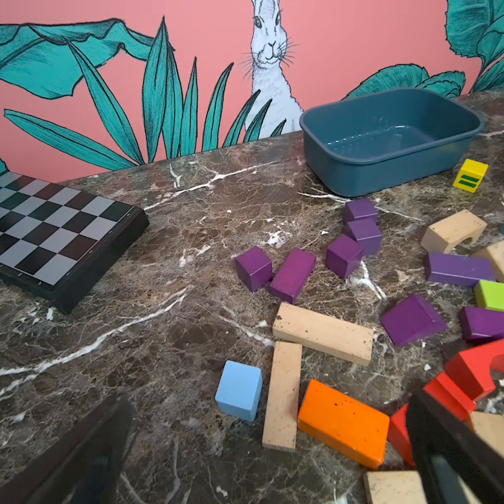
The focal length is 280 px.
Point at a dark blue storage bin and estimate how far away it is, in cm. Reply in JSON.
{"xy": [384, 139], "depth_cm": 49.9}
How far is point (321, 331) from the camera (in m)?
0.259
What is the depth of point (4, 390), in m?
0.254
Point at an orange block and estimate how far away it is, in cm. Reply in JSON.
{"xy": [339, 421], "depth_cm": 19.8}
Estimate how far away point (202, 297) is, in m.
0.307
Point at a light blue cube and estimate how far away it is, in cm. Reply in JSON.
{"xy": [241, 379], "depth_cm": 21.9}
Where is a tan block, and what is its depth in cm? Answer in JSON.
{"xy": [463, 226], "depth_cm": 31.6}
